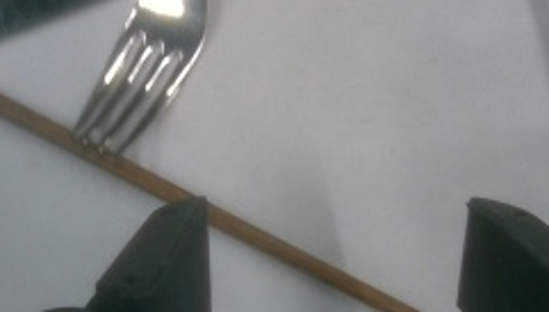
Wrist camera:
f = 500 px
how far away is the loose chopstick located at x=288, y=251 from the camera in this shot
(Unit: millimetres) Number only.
151
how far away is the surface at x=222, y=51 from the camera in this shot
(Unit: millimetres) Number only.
165
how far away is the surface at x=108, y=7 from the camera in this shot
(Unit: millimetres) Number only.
163
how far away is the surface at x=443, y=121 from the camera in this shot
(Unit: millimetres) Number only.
166
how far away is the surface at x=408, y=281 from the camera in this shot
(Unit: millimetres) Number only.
154
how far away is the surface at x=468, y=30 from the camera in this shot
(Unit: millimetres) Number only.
175
